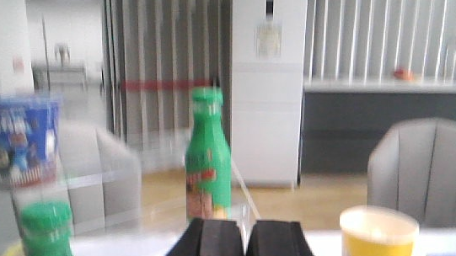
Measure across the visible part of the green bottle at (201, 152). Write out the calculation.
Actual span: about 6.0 cm
Edges: (186, 152), (229, 152)
Apparent span = 229 - 186 = 43 px
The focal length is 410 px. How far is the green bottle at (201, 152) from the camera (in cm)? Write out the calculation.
Depth = focal length * actual span / apparent span = 410 * 6.0 / 43 = 57.2 cm
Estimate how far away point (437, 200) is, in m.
1.80
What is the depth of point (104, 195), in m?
1.40
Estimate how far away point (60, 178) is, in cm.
49.8
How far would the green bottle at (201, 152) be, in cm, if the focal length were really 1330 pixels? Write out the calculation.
Depth = focal length * actual span / apparent span = 1330 * 6.0 / 43 = 185.6 cm
